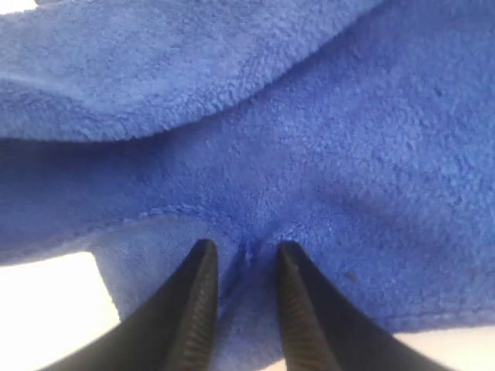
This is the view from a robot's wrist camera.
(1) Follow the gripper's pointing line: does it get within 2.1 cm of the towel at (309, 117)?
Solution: No.
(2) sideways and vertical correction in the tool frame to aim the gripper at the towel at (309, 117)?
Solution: Move the gripper 19 mm right and 47 mm up.
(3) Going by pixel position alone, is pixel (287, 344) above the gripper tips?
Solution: No.
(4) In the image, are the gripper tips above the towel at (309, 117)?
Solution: No.
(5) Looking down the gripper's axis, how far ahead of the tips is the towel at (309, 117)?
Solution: The towel at (309, 117): 9 mm.
